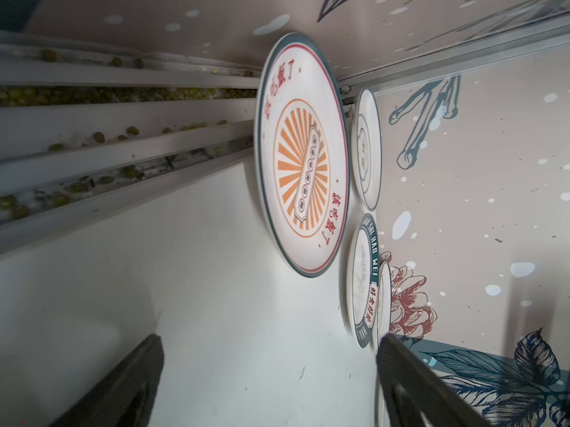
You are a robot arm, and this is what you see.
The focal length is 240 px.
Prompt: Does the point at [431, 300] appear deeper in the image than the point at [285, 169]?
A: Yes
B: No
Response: A

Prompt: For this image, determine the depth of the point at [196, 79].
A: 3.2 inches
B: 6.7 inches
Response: B

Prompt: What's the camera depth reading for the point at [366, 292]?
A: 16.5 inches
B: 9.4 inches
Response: A

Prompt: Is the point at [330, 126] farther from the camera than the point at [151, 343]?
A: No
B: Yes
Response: B

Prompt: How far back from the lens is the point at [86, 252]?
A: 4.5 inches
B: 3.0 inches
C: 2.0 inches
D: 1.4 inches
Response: B

